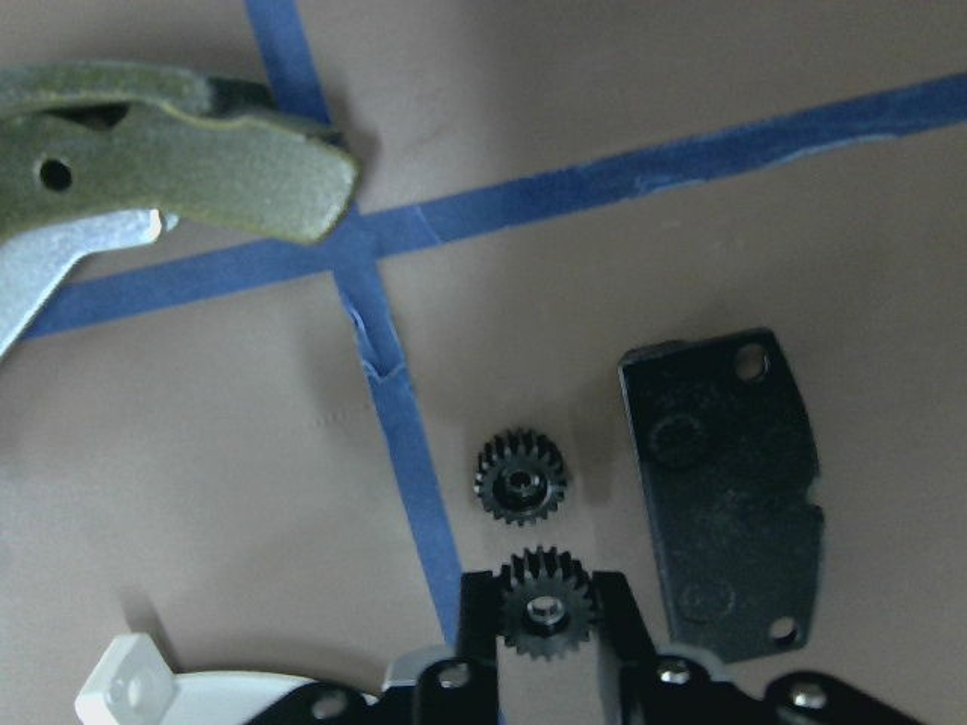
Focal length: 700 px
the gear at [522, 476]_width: 0.021m
